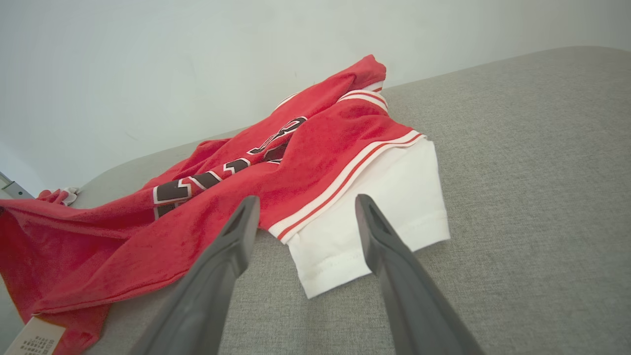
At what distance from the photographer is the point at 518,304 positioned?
0.120 meters

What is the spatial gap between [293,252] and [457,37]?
1.827ft

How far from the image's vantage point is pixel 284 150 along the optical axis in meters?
0.240

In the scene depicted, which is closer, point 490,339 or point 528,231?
point 490,339

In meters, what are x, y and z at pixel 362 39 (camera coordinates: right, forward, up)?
(0.097, 0.495, 0.328)

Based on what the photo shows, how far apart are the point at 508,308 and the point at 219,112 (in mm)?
680

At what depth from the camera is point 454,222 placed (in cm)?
16.2

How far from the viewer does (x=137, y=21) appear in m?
0.521

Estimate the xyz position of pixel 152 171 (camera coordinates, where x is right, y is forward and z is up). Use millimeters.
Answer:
(-277, 402, 43)

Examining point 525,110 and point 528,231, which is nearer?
point 528,231

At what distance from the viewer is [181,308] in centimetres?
6.2

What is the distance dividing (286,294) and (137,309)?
0.450ft

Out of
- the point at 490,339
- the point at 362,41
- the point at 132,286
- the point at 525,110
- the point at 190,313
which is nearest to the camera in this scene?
the point at 190,313

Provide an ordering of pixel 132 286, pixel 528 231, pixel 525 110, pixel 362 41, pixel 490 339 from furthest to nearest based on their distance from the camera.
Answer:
pixel 362 41
pixel 525 110
pixel 132 286
pixel 528 231
pixel 490 339

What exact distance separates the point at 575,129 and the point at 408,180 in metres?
0.158

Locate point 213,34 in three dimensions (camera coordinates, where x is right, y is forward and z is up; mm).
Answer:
(-227, 521, 359)

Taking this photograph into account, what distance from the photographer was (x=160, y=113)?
65.2 centimetres

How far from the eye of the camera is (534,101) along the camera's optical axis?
0.233m

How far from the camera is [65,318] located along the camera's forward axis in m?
0.179

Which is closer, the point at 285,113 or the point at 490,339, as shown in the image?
the point at 490,339

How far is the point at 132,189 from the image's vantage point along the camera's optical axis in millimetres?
365

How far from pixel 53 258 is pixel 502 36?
0.747 metres

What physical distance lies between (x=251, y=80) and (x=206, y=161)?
39.8cm
